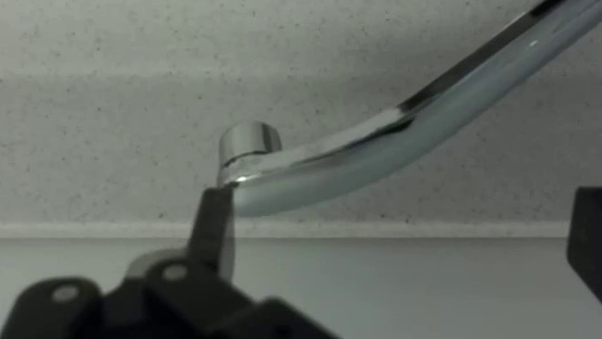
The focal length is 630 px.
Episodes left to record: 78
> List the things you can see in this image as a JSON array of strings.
["chrome spout", "speckled countertop", "smooth grey surface", "black gripper fingers"]
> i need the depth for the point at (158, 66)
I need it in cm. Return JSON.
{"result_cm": 35.3}
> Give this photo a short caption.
Chrome spout above a sink
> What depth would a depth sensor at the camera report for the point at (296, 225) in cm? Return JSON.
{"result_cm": 30.8}
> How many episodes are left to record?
78 episodes
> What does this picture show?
A shiny curved chrome spout crosses in front of a speckled pale surface, with dark gripper fingers at the edges of the view.
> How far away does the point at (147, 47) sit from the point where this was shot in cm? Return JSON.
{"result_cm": 34.1}
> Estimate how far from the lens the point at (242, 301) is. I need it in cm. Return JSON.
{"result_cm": 10.3}
